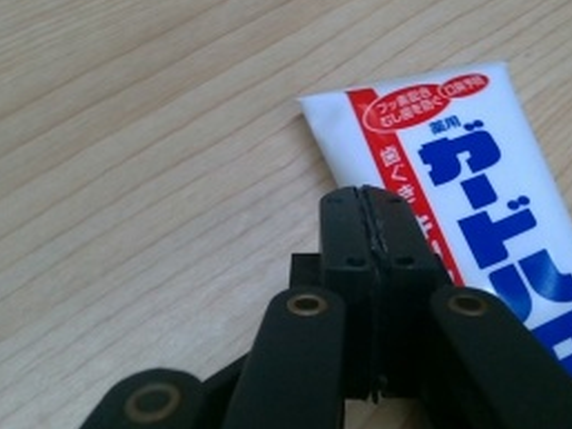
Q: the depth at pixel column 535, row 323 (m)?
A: 0.106
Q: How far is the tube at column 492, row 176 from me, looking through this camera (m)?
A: 0.125
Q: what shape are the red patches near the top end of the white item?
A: they're ovals.
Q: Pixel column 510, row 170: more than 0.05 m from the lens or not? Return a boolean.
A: true
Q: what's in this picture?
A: a black gripper is held over a pale wood-grain surface, with a white, red and blue toothpaste tube with japanese writing lying on it.
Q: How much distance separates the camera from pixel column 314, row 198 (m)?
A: 0.130
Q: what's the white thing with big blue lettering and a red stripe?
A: a tube of toothpaste
